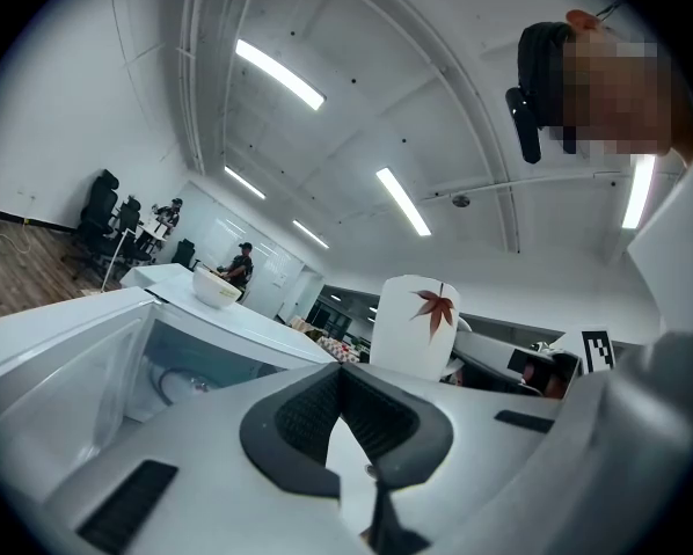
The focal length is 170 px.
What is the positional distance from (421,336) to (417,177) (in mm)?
3166

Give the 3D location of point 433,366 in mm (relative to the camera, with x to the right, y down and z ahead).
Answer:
(74, 75, 130)

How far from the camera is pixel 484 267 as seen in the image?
2.692 m

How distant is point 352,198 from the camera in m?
3.824

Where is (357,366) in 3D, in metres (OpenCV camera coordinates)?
(0.007, 0.055, 0.101)

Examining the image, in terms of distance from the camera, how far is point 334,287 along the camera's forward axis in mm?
5442

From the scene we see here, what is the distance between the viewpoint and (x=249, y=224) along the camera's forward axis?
465.7cm

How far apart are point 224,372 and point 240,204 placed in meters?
5.532

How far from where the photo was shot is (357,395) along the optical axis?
0.288 feet

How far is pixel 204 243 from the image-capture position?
151.74 inches

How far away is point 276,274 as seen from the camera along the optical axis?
5.143m

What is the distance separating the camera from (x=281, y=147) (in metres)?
3.186

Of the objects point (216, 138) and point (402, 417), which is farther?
point (216, 138)

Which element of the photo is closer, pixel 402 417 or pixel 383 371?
pixel 402 417

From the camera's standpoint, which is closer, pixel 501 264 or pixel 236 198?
pixel 501 264

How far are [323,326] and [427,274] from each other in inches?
103.49

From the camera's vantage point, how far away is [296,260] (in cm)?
558.6

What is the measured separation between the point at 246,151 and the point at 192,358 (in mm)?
5209

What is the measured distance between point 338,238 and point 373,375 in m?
5.668

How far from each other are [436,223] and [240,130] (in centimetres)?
481.7

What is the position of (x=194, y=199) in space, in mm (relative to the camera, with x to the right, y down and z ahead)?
(-4148, -2150, 3632)

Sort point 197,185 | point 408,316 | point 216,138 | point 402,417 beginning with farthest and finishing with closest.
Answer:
1. point 197,185
2. point 216,138
3. point 408,316
4. point 402,417

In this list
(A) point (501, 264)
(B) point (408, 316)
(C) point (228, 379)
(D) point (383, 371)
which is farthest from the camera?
(A) point (501, 264)
